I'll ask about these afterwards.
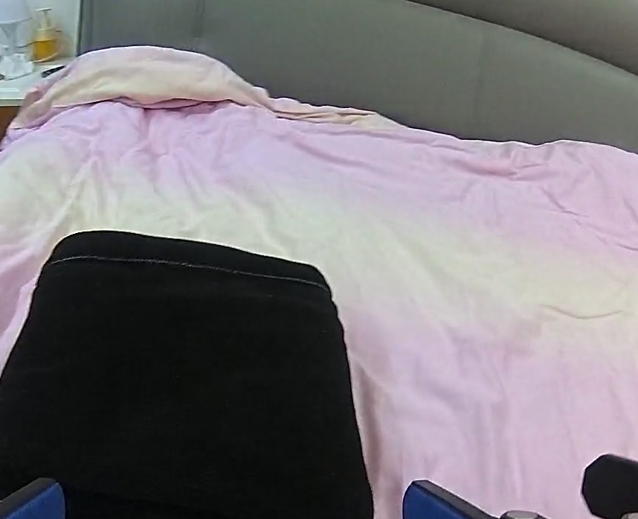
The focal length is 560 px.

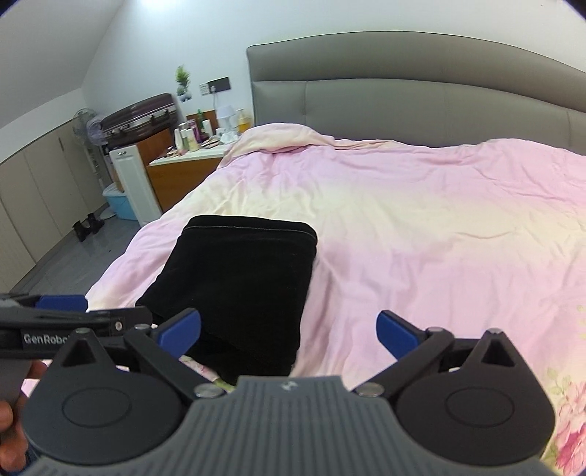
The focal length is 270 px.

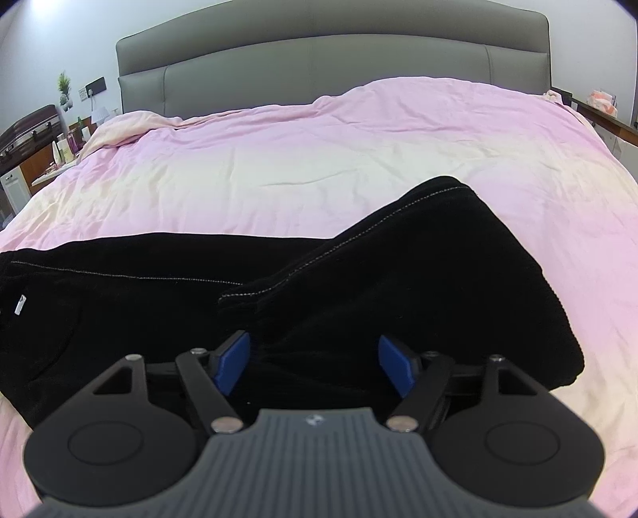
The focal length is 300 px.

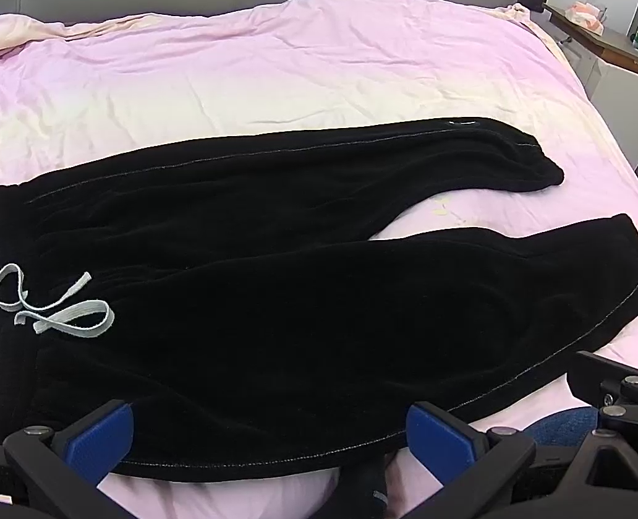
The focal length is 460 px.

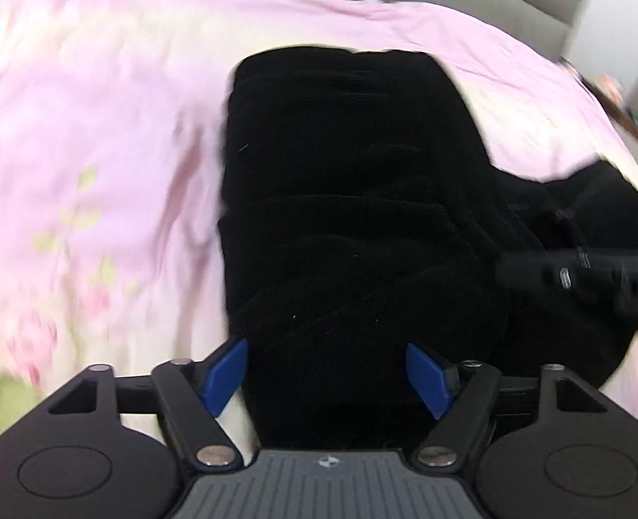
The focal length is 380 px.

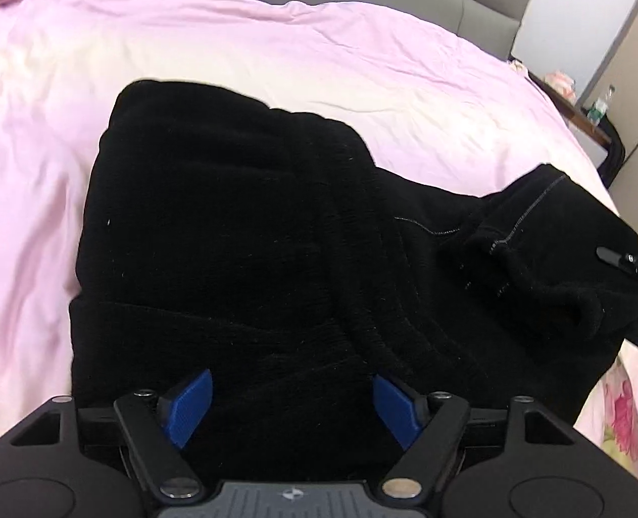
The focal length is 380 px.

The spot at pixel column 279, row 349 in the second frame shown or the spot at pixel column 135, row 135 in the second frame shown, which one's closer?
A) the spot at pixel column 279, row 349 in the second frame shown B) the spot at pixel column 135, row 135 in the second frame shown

A)

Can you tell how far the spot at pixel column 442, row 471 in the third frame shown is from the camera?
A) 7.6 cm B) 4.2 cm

B)

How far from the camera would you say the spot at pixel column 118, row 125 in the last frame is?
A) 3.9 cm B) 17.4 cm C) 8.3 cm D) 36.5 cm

B)

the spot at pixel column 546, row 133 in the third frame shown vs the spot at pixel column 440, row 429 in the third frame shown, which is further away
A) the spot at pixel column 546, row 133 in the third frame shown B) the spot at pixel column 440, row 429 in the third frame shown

A)

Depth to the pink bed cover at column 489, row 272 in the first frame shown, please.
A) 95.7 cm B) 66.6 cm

B)

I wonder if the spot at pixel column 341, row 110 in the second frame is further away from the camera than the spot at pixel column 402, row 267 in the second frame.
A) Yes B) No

A)

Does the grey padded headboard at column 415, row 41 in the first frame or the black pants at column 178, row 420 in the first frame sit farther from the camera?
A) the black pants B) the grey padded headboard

B)

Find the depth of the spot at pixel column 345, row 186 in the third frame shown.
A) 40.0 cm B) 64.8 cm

A)

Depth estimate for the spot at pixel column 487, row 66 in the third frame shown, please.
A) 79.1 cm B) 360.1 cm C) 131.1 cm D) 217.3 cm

A)

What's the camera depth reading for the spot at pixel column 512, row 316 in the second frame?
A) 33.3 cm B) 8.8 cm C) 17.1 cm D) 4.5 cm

A)

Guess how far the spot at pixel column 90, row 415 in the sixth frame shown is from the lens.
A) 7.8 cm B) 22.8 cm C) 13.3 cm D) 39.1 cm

A)

